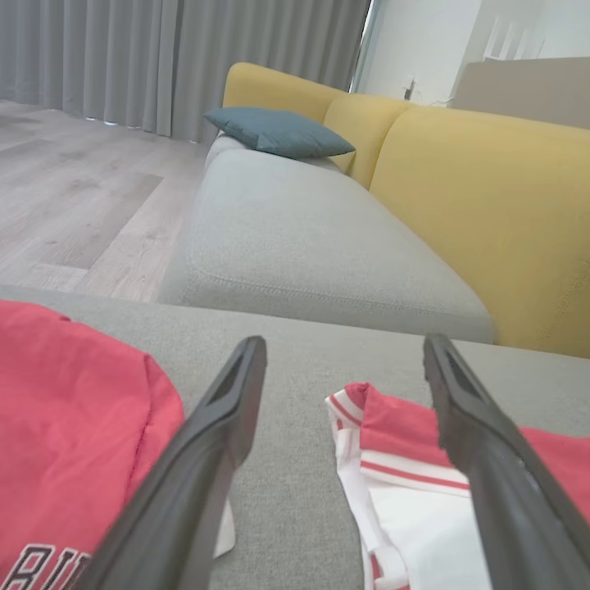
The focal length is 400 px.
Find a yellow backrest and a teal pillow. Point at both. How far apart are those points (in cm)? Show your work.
Yellow backrest: at (576, 218), depth ≈ 63.9 cm
Teal pillow: at (285, 133), depth ≈ 155.3 cm
Offset in the image plane ≈ 81.0 cm
Depth offset = 155.3 − 63.9 = 91.4 cm
Total distance = √(offset in the image plane² + depth offset²) = √(81.0² + 91.4²) = 122.1 cm
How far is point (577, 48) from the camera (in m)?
1.426
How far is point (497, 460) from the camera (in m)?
0.069
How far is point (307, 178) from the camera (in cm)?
120.4
